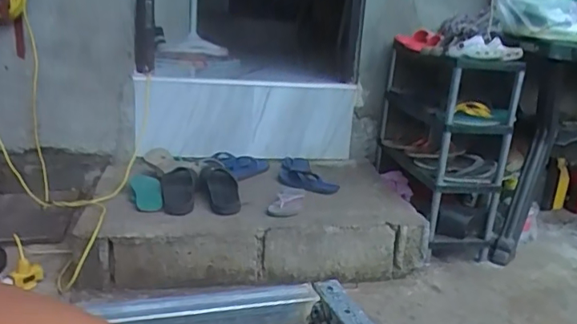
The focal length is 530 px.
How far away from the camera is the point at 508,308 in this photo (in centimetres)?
143.7

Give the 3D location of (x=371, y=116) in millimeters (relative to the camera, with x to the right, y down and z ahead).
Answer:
(299, -163, 1919)

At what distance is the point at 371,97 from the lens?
195.7 centimetres

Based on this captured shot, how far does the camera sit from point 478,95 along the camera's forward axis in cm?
155.5

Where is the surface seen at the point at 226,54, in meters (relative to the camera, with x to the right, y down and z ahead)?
(-0.243, -0.419, 2.080)

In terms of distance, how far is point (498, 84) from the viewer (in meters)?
1.54

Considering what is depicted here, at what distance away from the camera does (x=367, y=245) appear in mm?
1508

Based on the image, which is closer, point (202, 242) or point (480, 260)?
point (202, 242)

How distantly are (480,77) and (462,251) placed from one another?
1.796ft

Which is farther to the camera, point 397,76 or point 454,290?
point 397,76

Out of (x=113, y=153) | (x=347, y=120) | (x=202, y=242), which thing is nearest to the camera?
(x=202, y=242)

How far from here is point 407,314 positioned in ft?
4.62

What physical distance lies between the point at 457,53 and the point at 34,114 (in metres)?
1.30

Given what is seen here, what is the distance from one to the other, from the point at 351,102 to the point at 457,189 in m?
0.52

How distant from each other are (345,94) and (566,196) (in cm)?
99.0

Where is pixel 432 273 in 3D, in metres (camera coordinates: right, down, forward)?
(0.433, 0.337, 1.602)

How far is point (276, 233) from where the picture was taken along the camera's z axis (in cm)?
143.9

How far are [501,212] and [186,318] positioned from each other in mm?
1528

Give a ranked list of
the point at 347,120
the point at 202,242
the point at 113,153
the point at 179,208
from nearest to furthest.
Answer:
the point at 202,242 → the point at 179,208 → the point at 113,153 → the point at 347,120

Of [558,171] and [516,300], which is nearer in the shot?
[516,300]

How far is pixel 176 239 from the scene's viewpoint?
137.9 cm

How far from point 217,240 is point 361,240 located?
40.4 centimetres

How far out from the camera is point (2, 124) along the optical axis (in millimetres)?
1633
